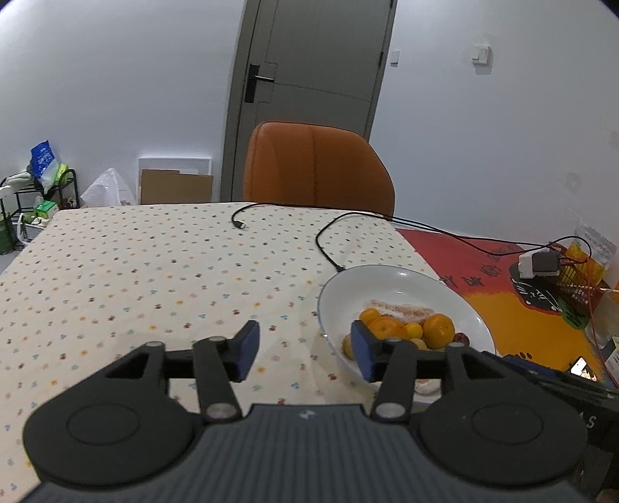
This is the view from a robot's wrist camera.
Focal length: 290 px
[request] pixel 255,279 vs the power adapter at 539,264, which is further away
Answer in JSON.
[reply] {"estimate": "power adapter at 539,264"}
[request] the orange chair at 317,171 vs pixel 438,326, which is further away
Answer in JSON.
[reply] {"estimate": "orange chair at 317,171"}
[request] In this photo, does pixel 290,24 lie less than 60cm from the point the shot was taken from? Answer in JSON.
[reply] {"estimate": false}
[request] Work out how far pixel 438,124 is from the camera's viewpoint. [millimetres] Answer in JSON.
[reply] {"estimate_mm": 1100}
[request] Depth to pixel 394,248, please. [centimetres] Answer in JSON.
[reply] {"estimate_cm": 50.7}
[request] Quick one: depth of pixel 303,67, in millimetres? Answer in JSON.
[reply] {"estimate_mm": 1395}
